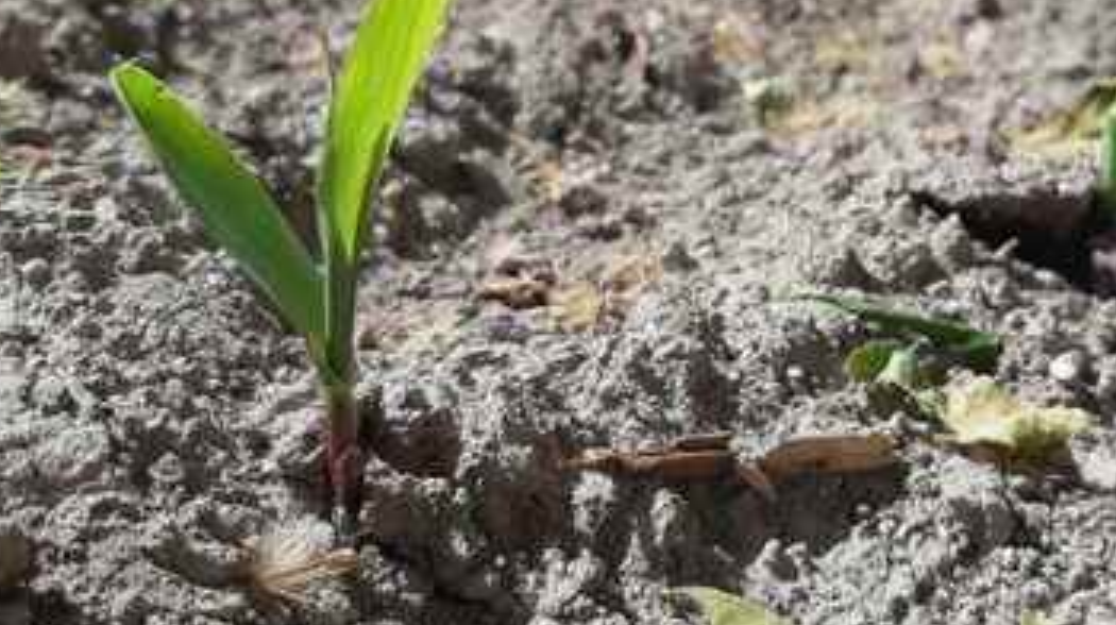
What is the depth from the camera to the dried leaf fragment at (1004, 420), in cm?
31.7
